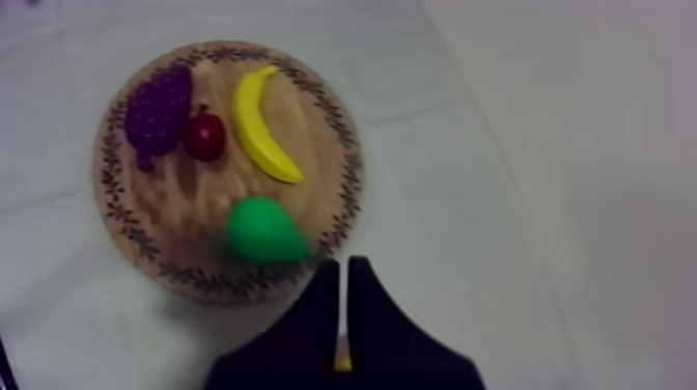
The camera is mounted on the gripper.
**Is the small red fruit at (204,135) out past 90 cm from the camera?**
no

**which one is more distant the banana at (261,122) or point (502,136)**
point (502,136)

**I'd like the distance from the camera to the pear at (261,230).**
36.1 cm

